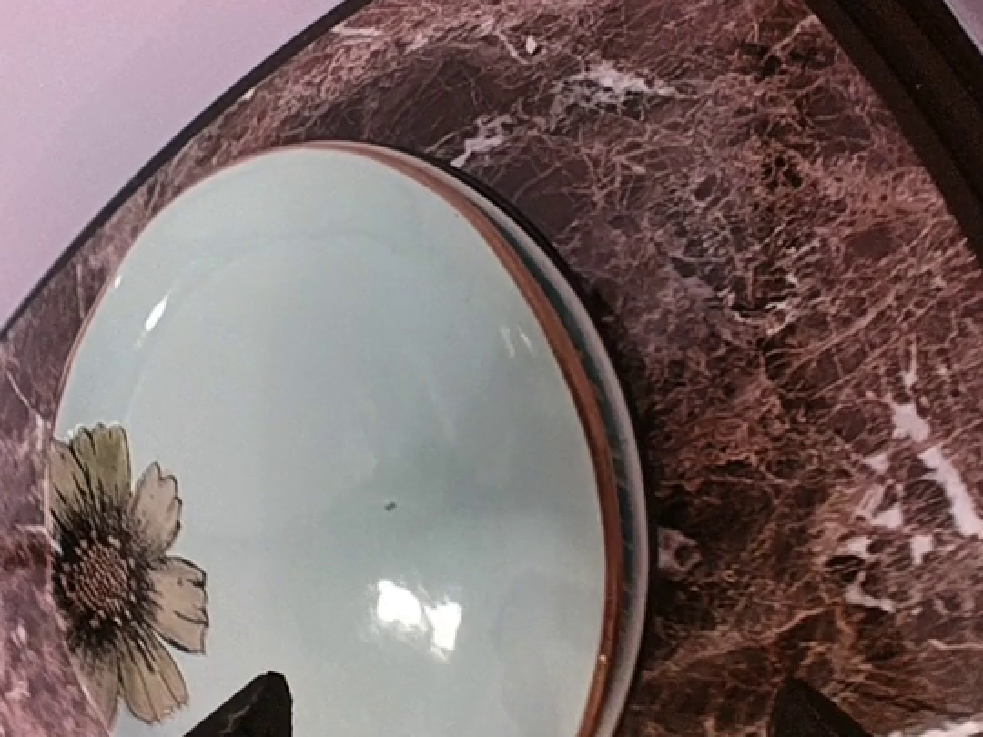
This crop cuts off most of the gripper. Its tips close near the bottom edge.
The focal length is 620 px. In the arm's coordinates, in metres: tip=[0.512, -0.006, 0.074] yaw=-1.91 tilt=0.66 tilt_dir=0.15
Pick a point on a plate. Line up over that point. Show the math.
Plate: pixel (334, 464)
Going straight down, the gripper lands at: (568, 682)
Error right in the image ≈ -0.064 m
Error up in the image ≈ 0.043 m
Image right, in the arm's axes = (cos(yaw), sin(yaw)) = (cos(-1.91), sin(-1.91)) = (-0.333, -0.943)
Image up, in the arm's axes = (-sin(yaw), cos(yaw)) = (0.943, -0.333)
Move = error right * image right + error up * image up = -0.064 * (-0.333, -0.943) + 0.043 * (0.943, -0.333) = (0.062, 0.046) m
Target = tip + move = (0.512, -0.006) + (0.062, 0.046) = (0.574, 0.040) m
Distance to move = sqrt(0.062^2 + 0.046^2) = 0.077 m
Already lined up (within 0.02 m)? 0.077 >= 0.02, so no
